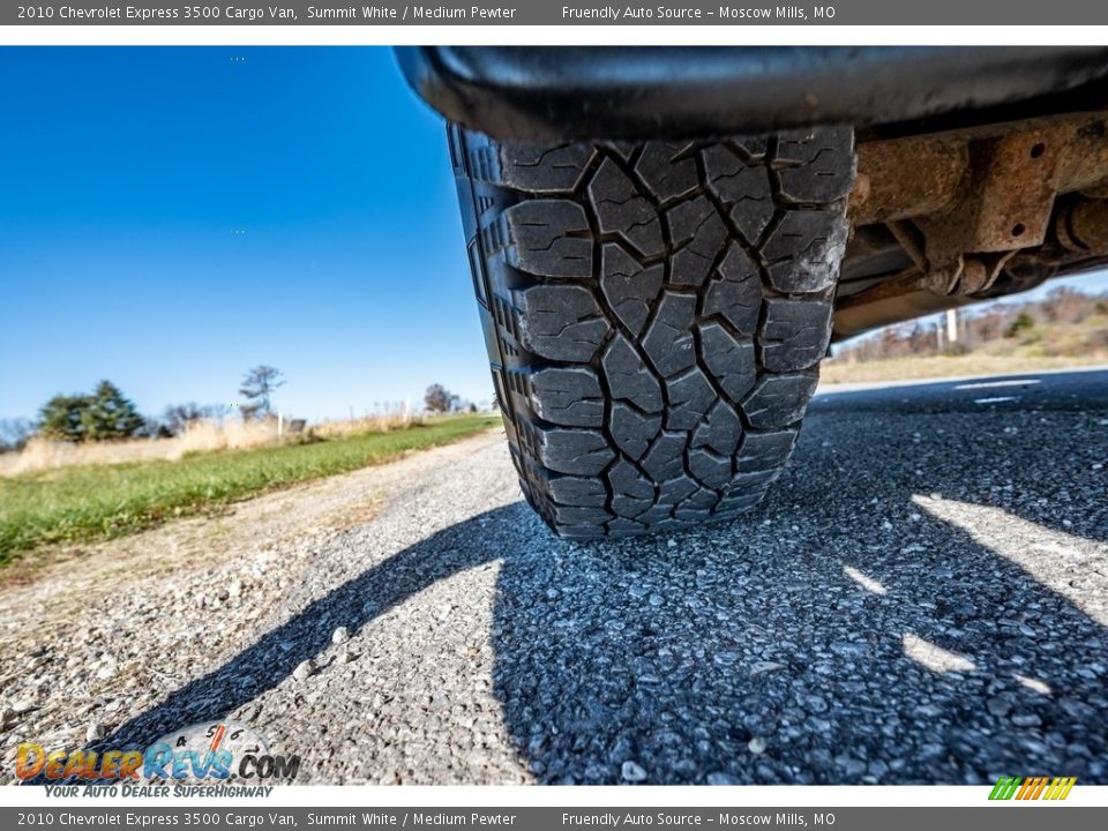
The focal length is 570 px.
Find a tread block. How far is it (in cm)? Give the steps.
Position in the image: (624, 210)
Edges: (597, 170), (658, 254)
Span in pixels = sqrt((658 - 597)**2 + (254 - 170)**2) = 104 px
Physical span ~ 6.2 cm
Depth = focal length * physical span / span in pixels = 570 * 6.2 / 104 = 34.0 cm
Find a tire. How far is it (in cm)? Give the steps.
Position in the image: (653, 316)
Edges: (601, 534), (695, 143)
Span in pixels = sqrt((695 - 601)**2 + (534 - 143)**2) = 402 px
Physical span ~ 26.6 cm
Depth = focal length * physical span / span in pixels = 570 * 26.6 / 402 = 37.7 cm
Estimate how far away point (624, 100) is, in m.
0.202
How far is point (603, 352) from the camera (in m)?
0.380
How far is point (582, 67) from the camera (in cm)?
20.0
